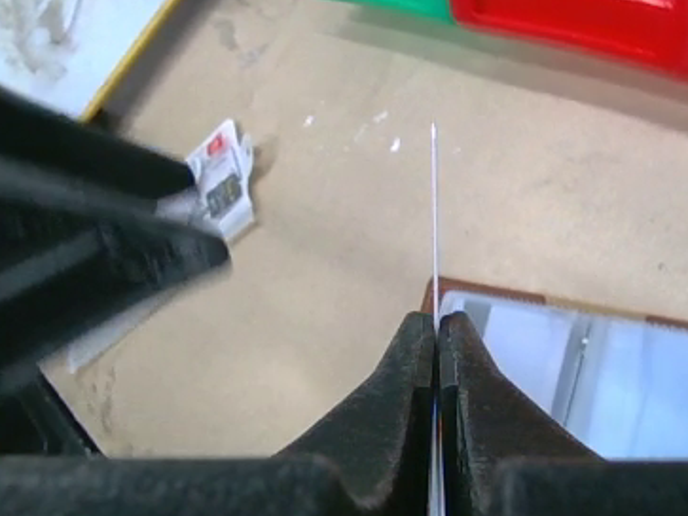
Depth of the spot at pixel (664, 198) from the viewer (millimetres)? Depth: 262 mm.
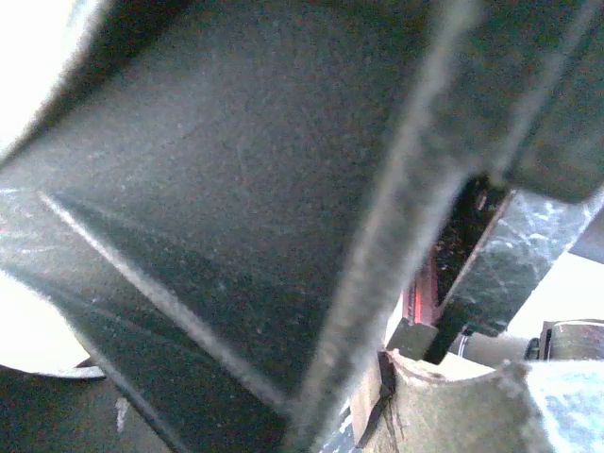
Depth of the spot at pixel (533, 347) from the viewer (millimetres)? Depth: 305 mm.
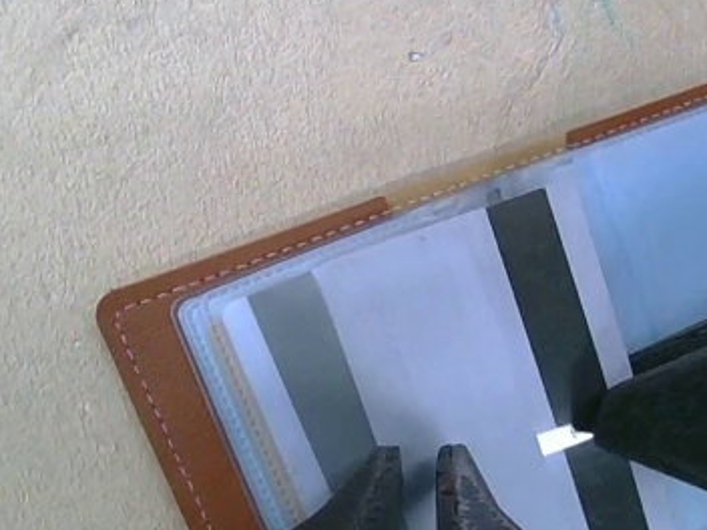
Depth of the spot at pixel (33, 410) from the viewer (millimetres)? Depth: 145 mm.
